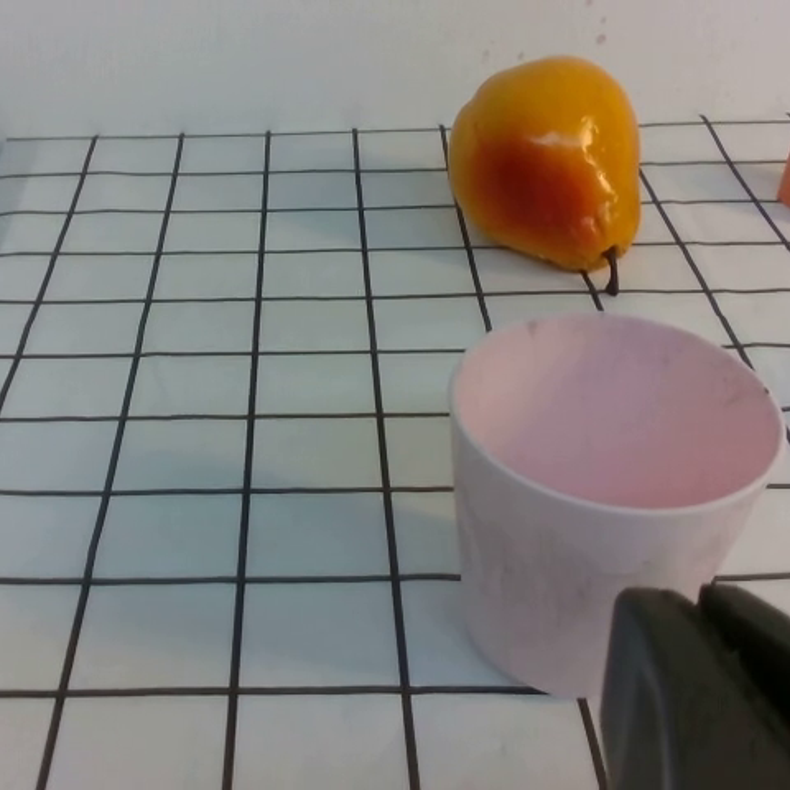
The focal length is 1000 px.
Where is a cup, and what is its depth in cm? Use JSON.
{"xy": [619, 443], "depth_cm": 29.7}
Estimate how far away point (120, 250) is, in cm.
49.8
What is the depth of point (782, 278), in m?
0.46
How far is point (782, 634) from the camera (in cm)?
10.0
